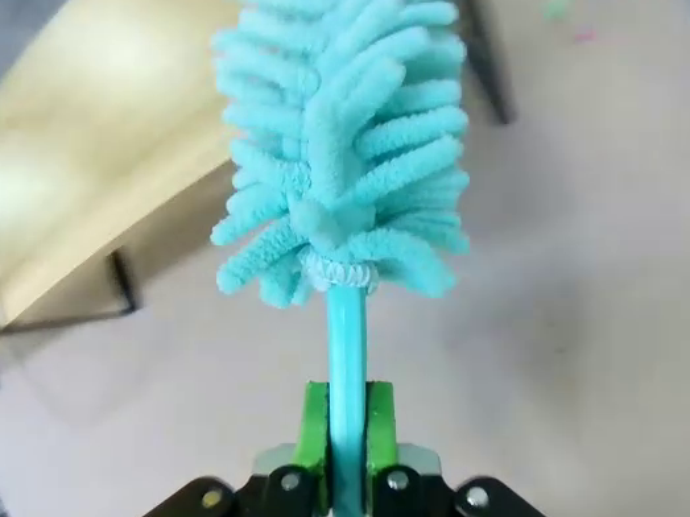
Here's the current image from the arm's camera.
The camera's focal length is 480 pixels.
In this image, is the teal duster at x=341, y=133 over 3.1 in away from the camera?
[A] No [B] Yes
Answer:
B
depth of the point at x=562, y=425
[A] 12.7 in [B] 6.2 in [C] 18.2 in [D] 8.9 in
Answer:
A
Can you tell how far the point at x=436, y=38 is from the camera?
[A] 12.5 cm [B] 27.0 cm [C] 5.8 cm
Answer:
A
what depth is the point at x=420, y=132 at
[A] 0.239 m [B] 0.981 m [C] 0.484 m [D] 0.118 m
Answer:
D
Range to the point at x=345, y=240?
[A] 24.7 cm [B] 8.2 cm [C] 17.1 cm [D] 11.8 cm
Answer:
D
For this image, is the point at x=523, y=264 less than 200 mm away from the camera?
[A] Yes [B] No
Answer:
B
